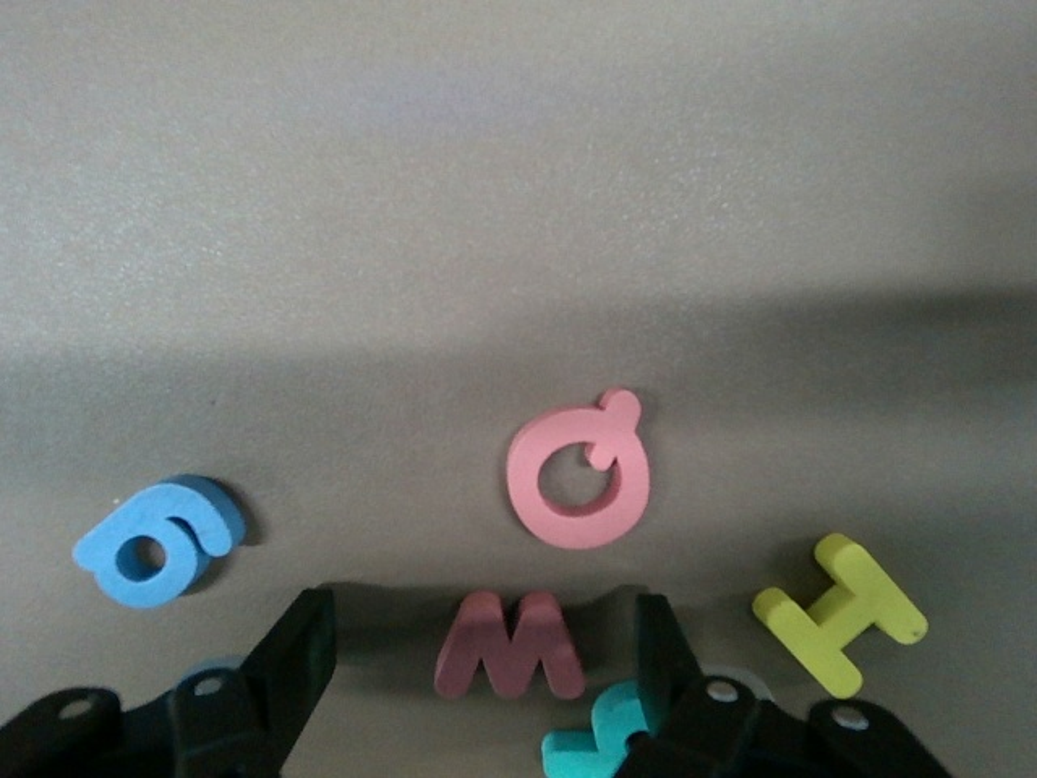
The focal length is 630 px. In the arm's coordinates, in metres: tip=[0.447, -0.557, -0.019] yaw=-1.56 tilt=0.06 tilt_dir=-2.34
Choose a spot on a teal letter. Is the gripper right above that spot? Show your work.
Teal letter: pixel (592, 738)
Spot straight below the gripper: (484, 633)
Error right in the picture ≈ 0.028 m
Error up in the picture ≈ -0.024 m
Picture right, in the arm's axes = (cos(yaw), sin(yaw)) = (cos(-1.56), sin(-1.56)) = (0.011, -1.000)
Picture up, in the arm's axes = (-sin(yaw), cos(yaw)) = (1.000, 0.011)
Move = error right · picture right + error up · picture up = 0.028 · (0.011, -1.000) + (-0.024) · (1.000, 0.011) = (-0.024, -0.028) m
Goal = tip + move = (0.447, -0.557) + (-0.024, -0.028) = (0.423, -0.585) m
Distance to move = √((-0.024)² + (-0.028)²) = 0.037 m
Lined up (within 0.02 m)? 0.037 ≥ 0.02, so no
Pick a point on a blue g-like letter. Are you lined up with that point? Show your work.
Blue g-like letter: pixel (157, 540)
Spot straight below the gripper: (484, 633)
Error right in the picture ≈ -0.072 m
Error up in the picture ≈ 0.034 m
Picture right, in the arm's axes = (cos(yaw), sin(yaw)) = (cos(-1.56), sin(-1.56)) = (0.011, -1.000)
Picture up, in the arm's axes = (-sin(yaw), cos(yaw)) = (1.000, 0.011)
Move = error right · picture right + error up · picture up = -0.072 · (0.011, -1.000) + 0.034 · (1.000, 0.011) = (0.033, 0.072) m
Goal = tip + move = (0.447, -0.557) + (0.033, 0.072) = (0.480, -0.485) m
Distance to move = √(0.033² + 0.072²) = 0.079 m
Lined up (within 0.02 m)? 0.079 ≥ 0.02, so no
